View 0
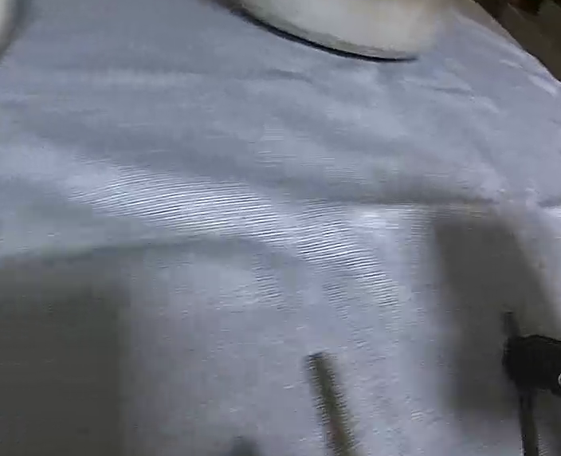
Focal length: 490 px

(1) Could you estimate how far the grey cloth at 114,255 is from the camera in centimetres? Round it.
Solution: 18 cm
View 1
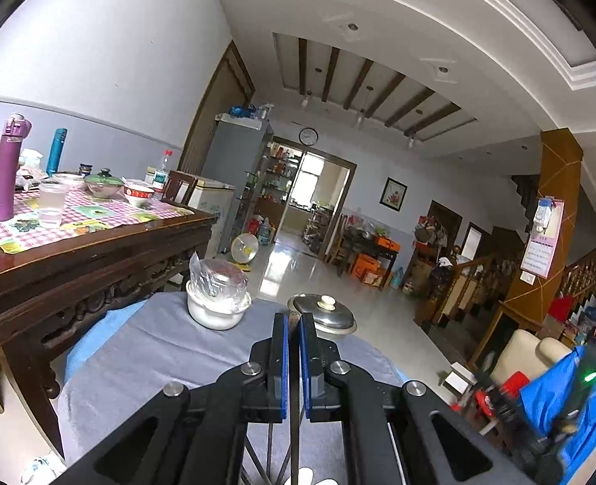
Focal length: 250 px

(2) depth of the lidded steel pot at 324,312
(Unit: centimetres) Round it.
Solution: 69 cm
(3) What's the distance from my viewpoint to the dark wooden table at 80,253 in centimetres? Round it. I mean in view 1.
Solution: 32 cm
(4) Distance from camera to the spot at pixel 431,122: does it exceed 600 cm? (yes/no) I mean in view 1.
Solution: no
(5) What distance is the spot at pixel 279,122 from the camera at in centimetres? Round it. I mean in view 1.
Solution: 459 cm
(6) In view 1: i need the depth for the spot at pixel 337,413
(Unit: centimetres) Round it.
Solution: 6 cm
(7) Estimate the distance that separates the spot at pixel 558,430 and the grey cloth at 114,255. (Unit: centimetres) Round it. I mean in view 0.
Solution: 21 cm
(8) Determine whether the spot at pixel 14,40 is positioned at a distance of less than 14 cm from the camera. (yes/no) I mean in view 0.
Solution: no
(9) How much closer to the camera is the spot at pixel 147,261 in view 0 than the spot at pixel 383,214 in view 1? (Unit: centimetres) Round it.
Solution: 470 cm
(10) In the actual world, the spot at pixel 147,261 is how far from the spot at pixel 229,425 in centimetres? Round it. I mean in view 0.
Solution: 7 cm
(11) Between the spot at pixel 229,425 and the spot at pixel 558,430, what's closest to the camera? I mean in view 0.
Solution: the spot at pixel 229,425
